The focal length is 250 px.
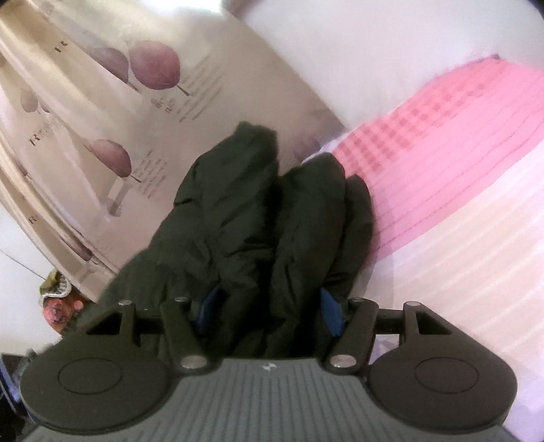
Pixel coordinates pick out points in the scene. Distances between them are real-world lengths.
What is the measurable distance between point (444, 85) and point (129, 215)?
0.910 metres

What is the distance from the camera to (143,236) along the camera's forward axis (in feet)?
2.682

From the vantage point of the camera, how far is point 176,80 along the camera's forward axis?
0.400 metres

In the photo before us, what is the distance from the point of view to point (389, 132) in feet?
1.071

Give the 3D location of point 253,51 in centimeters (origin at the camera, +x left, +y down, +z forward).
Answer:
(2.3, -31.5, 37.1)

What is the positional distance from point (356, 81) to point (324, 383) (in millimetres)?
475

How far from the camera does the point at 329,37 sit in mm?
340

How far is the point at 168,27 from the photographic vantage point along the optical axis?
338mm

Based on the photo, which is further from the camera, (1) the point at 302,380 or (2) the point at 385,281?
(2) the point at 385,281

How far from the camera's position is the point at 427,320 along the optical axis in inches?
2.98

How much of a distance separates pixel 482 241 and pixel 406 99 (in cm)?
37.4

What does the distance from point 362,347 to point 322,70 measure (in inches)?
18.12

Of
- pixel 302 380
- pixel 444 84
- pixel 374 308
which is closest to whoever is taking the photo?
pixel 302 380

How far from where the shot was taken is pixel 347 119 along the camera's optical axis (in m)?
0.437

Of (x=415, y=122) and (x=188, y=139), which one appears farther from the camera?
(x=188, y=139)

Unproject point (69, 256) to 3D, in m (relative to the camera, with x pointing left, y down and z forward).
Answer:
(1.006, 0.150, 0.994)

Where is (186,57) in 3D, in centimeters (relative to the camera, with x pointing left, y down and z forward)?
(14.9, -31.7, 37.7)

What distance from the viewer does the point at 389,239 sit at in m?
0.204

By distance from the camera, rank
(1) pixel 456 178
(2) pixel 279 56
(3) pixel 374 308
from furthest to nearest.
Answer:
1. (2) pixel 279 56
2. (1) pixel 456 178
3. (3) pixel 374 308

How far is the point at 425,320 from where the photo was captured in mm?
76

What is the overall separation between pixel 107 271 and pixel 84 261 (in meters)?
0.304

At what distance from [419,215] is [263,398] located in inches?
8.04

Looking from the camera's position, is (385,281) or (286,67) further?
(286,67)
